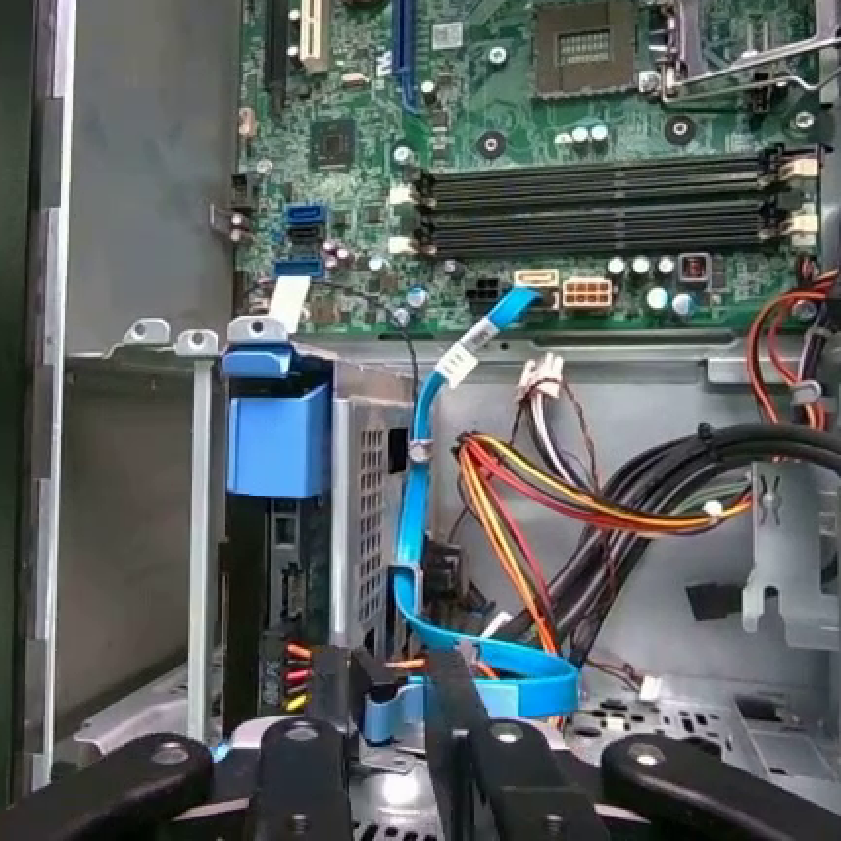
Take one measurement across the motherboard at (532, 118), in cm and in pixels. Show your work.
Physical span ≈ 24.0 cm
Opposite edges: (240, 118), (816, 118)
Span in the image = 816 - 240 = 576 px
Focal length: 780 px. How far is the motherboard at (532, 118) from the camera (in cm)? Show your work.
Depth = focal length × physical span / span in the image = 780 × 24.0 / 576 = 32.5 cm
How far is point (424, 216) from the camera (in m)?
0.33
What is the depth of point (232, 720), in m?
0.21
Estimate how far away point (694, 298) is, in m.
0.30
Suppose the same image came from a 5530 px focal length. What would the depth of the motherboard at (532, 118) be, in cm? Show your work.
Depth = focal length × physical span / span in the image = 5530 × 24.0 / 576 = 230.4 cm
